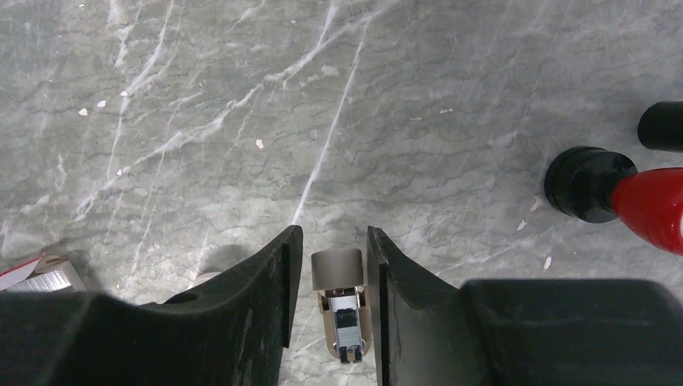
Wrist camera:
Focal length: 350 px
Input: Quick one: depth of the surface at (109,227) (cm)?
Output: Around 19.8 cm.
Input: More than 48 cm between the camera and the surface at (473,117)?
Output: No.
Input: Determine whether the surface at (373,186) is positioned at a distance of less than 8.6 cm from the camera.
Output: No.
Input: The surface at (215,269): more than 30 cm from the lens or not?
Output: No.
Input: how far away is the surface at (41,171) from the camera in this shot
Answer in cm.
Output: Somewhere near 18.9 cm.
